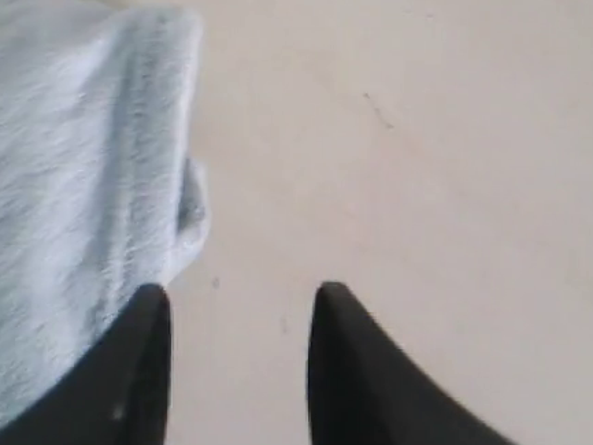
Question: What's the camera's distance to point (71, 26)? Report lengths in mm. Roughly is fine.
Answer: ~279 mm.

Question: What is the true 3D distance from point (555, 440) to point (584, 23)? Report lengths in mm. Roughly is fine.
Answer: ~226 mm.

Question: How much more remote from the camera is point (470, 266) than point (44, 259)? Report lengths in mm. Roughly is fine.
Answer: ~129 mm.

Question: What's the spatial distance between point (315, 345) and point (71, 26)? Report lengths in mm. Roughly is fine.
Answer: ~224 mm.

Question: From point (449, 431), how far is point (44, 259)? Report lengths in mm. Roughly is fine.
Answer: ~180 mm.

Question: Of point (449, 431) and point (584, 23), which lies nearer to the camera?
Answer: Point (449, 431).

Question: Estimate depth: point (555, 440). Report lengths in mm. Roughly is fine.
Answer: ~364 mm.

